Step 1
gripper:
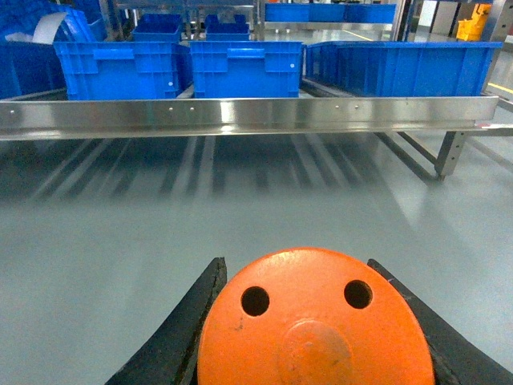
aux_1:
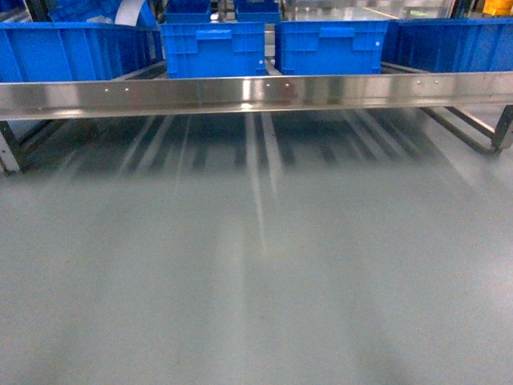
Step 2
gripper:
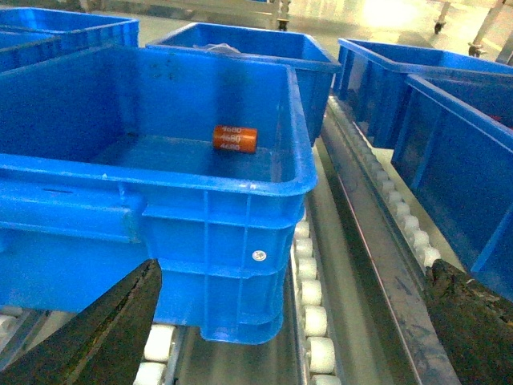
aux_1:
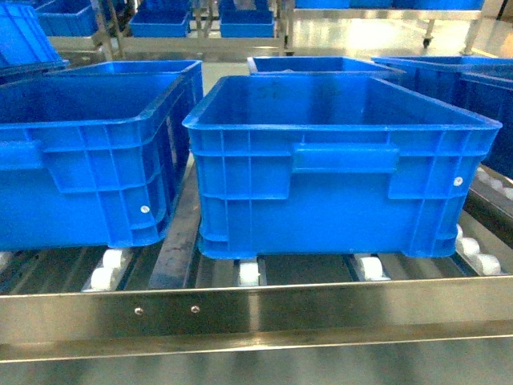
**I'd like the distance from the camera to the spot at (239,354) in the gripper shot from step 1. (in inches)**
The camera is separated from the spot at (239,354) in the gripper shot from step 1 by 2.5 in.

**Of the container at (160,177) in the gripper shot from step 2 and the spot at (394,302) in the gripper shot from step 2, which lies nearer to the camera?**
In the depth comparison of the container at (160,177) in the gripper shot from step 2 and the spot at (394,302) in the gripper shot from step 2, the closer one is the container at (160,177) in the gripper shot from step 2.

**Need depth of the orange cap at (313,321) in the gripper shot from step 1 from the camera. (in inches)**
The depth at the orange cap at (313,321) in the gripper shot from step 1 is 2.5 in.

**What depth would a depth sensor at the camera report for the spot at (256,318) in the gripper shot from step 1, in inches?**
The spot at (256,318) in the gripper shot from step 1 sits 2.6 in from the camera.

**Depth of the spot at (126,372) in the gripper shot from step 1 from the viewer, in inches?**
The depth at the spot at (126,372) in the gripper shot from step 1 is 2.4 in.

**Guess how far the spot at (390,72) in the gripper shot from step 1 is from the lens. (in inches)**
The estimated depth of the spot at (390,72) in the gripper shot from step 1 from the camera is 36.5 in.

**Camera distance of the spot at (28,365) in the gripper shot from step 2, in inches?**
The distance from the camera to the spot at (28,365) in the gripper shot from step 2 is 2.4 in.

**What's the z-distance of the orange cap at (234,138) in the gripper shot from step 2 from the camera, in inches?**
The estimated depth of the orange cap at (234,138) in the gripper shot from step 2 from the camera is 22.6 in.

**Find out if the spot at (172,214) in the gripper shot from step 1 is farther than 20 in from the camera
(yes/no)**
Yes.

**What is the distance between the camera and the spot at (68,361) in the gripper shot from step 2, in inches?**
The range from the camera to the spot at (68,361) in the gripper shot from step 2 is 2.4 in.

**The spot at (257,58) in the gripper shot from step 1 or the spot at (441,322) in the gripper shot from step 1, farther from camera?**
Between the spot at (257,58) in the gripper shot from step 1 and the spot at (441,322) in the gripper shot from step 1, the greater distance from the camera belongs to the spot at (257,58) in the gripper shot from step 1.

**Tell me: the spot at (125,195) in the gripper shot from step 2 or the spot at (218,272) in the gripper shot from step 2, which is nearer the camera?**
Weighing the spot at (125,195) in the gripper shot from step 2 against the spot at (218,272) in the gripper shot from step 2 for camera distance, the nearer is the spot at (125,195) in the gripper shot from step 2.

